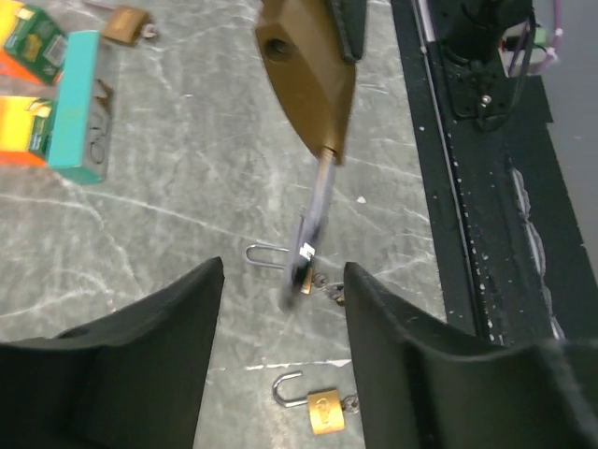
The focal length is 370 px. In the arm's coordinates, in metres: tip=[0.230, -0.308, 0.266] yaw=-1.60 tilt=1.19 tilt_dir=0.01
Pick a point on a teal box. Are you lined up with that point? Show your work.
Teal box: at (79, 140)
Going straight down, the gripper lands at: (316, 314)
Gap right in the image ~ -0.268 m
Gap up in the image ~ 0.185 m
Image right, in the arm's axes = (cos(yaw), sin(yaw)) = (cos(-1.60), sin(-1.60)) = (-0.029, -1.000)
Image up, in the arm's axes = (-sin(yaw), cos(yaw)) = (1.000, -0.029)
Move = gap right * image right + gap up * image up = -0.268 * (-0.029, -1.000) + 0.185 * (1.000, -0.029) = (0.193, 0.263) m
New position = tip + move = (0.230, -0.308) + (0.193, 0.263) = (0.423, -0.045) m
Length of the move = sqrt(0.193**2 + 0.263**2) = 0.326 m
Lined up (within 0.02 m)? 0.326 >= 0.02, so no
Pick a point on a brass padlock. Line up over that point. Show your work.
Brass padlock: at (324, 406)
Going straight down, the gripper lands at: (316, 314)
Gap right in the image ~ 0.009 m
Gap up in the image ~ -0.088 m
Image right, in the arm's axes = (cos(yaw), sin(yaw)) = (cos(-1.60), sin(-1.60)) = (-0.029, -1.000)
Image up, in the arm's axes = (-sin(yaw), cos(yaw)) = (1.000, -0.029)
Move = gap right * image right + gap up * image up = 0.009 * (-0.029, -1.000) + (-0.088) * (1.000, -0.029) = (-0.088, -0.006) m
New position = tip + move = (0.230, -0.308) + (-0.088, -0.006) = (0.142, -0.314) m
Length of the move = sqrt((-0.088)**2 + (-0.006)**2) = 0.088 m
Lined up to begin with (within 0.02 m)? 0.088 >= 0.02, so no
